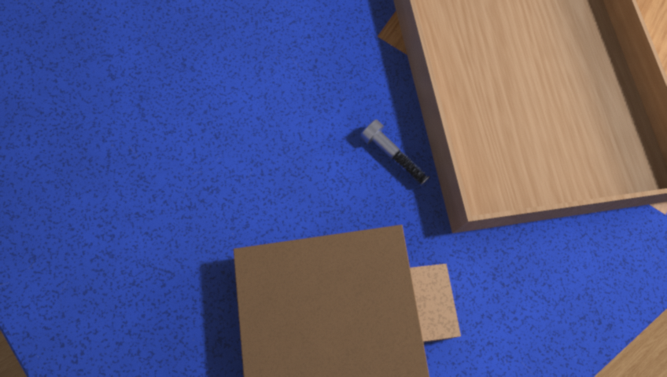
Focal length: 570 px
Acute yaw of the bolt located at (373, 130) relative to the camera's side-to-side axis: 44°
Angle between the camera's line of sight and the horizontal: 69°
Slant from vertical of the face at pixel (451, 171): 1°
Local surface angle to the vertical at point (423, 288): 90°
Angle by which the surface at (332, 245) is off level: 11°
